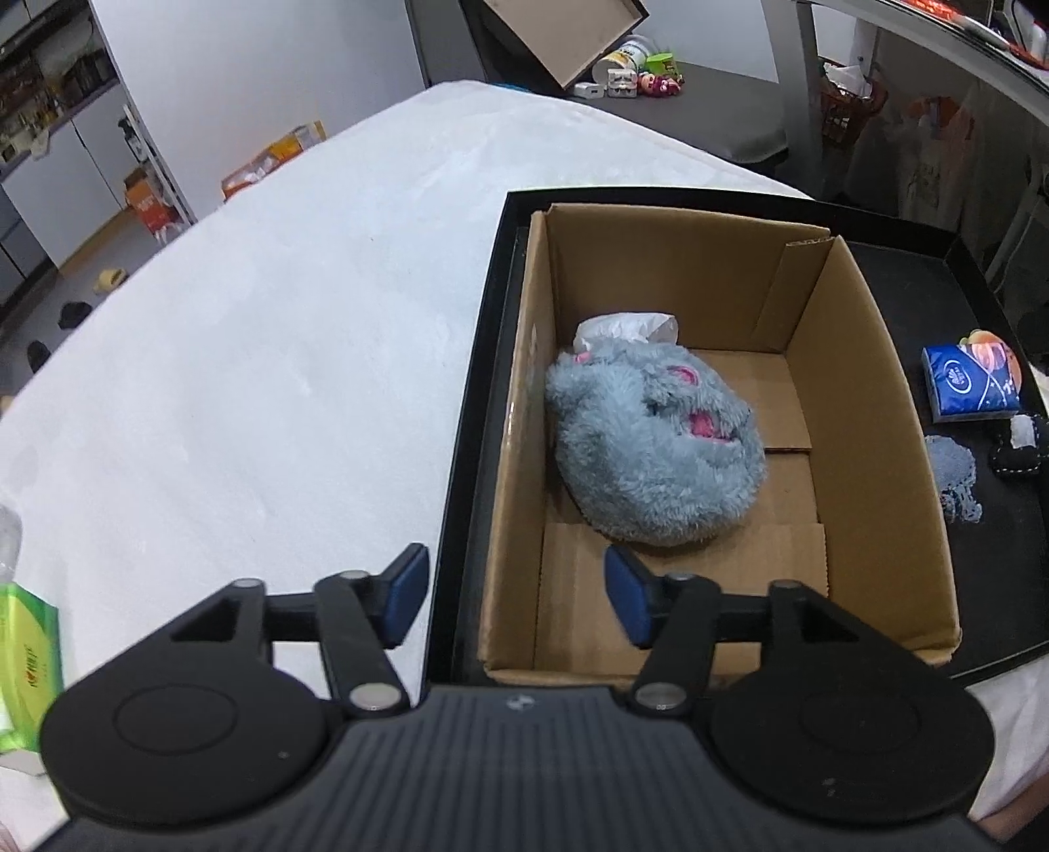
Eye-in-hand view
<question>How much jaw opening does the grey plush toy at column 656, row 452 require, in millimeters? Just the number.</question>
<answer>89</answer>
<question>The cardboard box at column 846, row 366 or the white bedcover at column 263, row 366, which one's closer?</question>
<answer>cardboard box</answer>
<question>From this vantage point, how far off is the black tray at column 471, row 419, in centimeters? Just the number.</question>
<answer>25.9</answer>
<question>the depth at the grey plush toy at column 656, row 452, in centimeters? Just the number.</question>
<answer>17.8</answer>
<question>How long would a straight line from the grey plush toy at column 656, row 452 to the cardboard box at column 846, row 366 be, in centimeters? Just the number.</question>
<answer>11.3</answer>
